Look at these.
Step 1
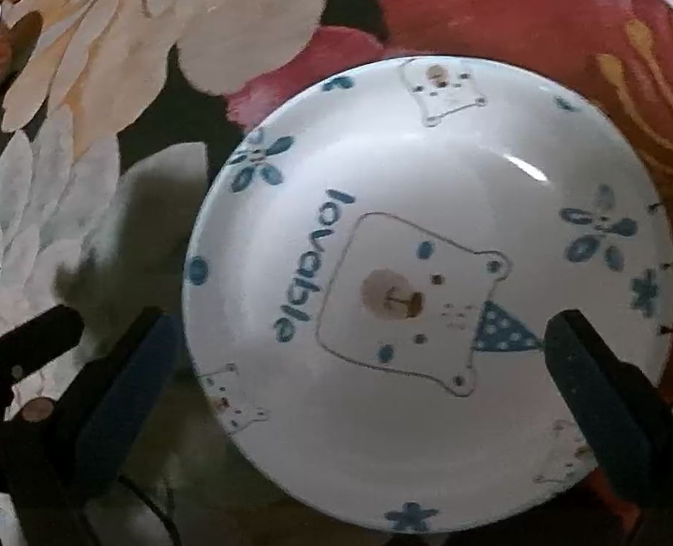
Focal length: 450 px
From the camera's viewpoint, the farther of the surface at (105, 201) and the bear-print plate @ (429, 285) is the surface at (105, 201).
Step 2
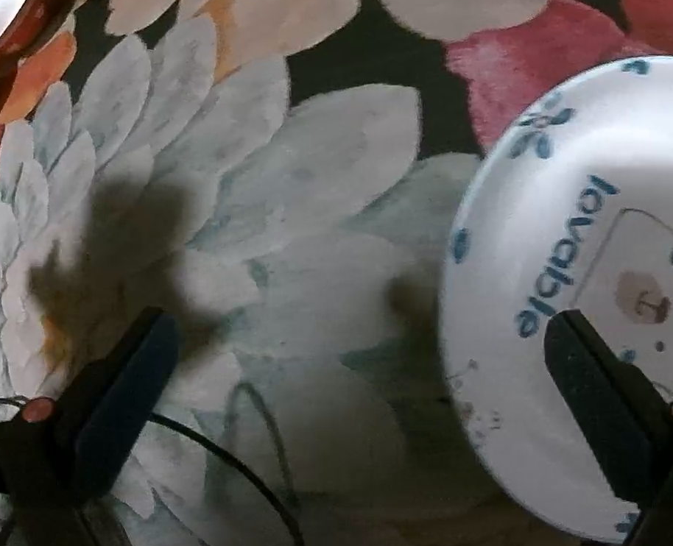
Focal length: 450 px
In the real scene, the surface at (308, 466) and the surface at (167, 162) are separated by 18.7 cm, point to point.
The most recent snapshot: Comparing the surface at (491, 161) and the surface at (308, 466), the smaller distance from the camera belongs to the surface at (491, 161).
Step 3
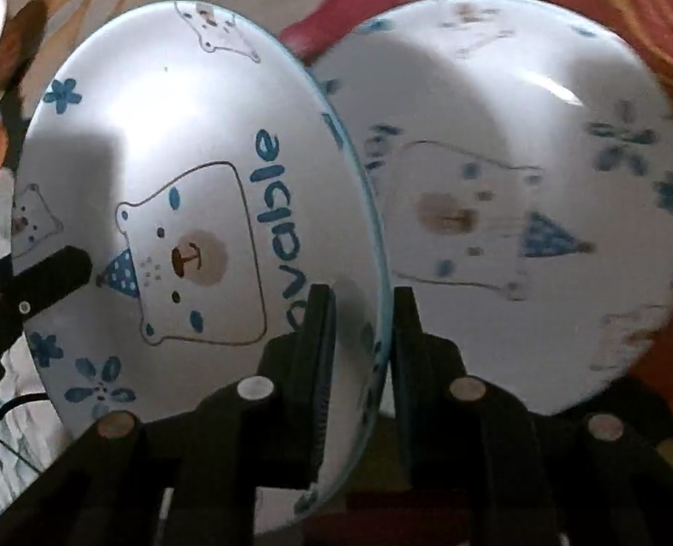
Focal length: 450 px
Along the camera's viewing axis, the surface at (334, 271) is 13.1 cm out.
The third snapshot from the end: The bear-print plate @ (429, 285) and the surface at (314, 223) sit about 5.8 cm from each other.
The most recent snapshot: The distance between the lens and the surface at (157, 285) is 17.3 cm.
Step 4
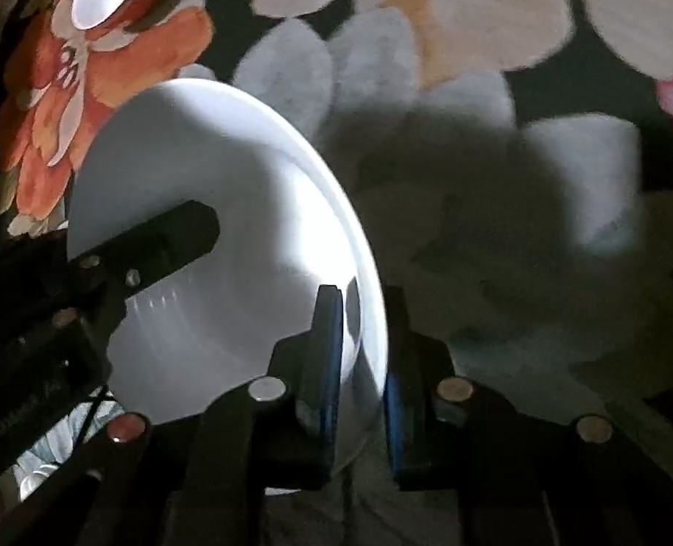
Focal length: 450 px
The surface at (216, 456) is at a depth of 6.7 cm.
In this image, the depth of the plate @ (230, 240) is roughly 16.2 cm.
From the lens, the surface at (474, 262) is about 23.2 cm away.
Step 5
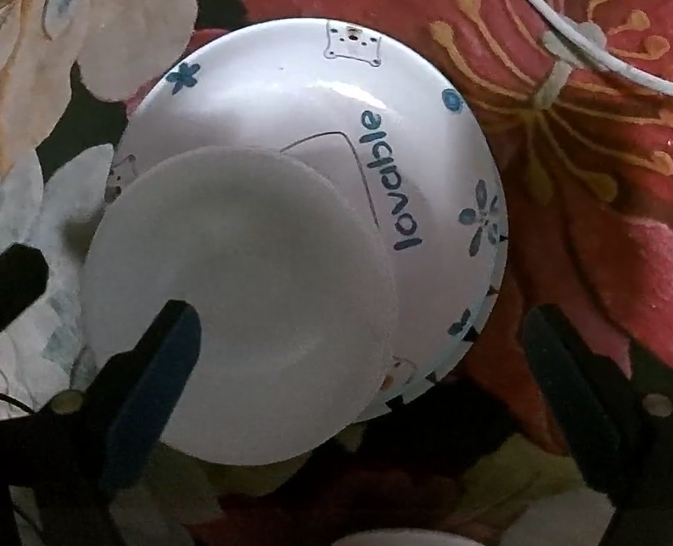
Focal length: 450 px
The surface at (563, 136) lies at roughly 22.6 cm from the camera.
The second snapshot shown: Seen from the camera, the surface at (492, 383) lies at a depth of 15.5 cm.
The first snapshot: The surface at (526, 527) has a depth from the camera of 16.3 cm.
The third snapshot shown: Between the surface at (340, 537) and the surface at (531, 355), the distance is 16.4 cm.
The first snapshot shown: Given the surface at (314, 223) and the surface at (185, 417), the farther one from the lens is the surface at (185, 417).
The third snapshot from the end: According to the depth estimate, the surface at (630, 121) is 15.1 cm from the camera.
